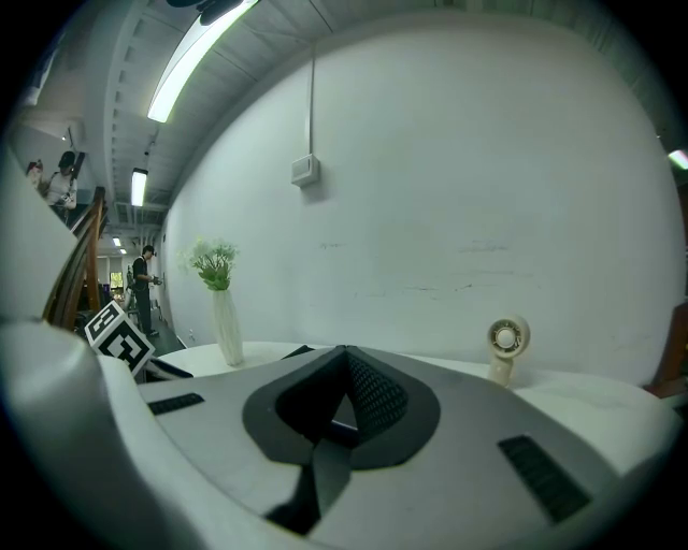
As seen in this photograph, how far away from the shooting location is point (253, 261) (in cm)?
67.0

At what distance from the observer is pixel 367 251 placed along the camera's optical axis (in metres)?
0.442

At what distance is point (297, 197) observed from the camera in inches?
21.48

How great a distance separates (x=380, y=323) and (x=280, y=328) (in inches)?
16.08

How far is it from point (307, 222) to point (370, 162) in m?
0.274

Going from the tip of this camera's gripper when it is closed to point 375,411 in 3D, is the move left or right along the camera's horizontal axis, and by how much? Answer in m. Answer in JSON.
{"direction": "right", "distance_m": 0.023}

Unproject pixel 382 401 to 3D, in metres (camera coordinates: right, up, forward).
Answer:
(0.019, -0.066, 0.069)

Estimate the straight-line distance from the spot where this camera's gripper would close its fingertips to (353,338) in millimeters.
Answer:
393

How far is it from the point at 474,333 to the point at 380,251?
323mm

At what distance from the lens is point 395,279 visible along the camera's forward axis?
0.412 meters

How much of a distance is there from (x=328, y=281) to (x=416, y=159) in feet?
1.433

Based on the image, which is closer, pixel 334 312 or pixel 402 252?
pixel 402 252

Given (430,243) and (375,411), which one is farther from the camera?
(430,243)

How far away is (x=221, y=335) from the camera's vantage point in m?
0.356

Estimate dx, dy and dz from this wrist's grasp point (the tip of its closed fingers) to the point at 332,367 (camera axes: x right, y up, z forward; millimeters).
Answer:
(-1, -6, -16)

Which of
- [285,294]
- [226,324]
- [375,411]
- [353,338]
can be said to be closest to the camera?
[375,411]

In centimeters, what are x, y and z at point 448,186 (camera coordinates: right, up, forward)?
(26.0, 21.6, 34.0)

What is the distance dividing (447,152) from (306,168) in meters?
0.420

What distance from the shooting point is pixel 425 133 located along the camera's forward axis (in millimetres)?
348

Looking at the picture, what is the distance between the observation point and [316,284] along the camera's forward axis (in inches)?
20.45

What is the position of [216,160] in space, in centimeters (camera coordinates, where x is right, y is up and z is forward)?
(-101.7, 88.4, 93.2)

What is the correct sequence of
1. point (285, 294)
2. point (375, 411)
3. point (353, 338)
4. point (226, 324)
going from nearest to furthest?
point (375, 411)
point (226, 324)
point (353, 338)
point (285, 294)

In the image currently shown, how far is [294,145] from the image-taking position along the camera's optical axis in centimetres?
55.3

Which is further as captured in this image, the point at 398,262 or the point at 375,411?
the point at 398,262

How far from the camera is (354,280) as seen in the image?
46.2cm

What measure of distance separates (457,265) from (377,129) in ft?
1.528

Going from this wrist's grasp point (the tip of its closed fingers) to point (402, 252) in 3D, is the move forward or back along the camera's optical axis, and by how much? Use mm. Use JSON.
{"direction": "forward", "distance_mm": 295}
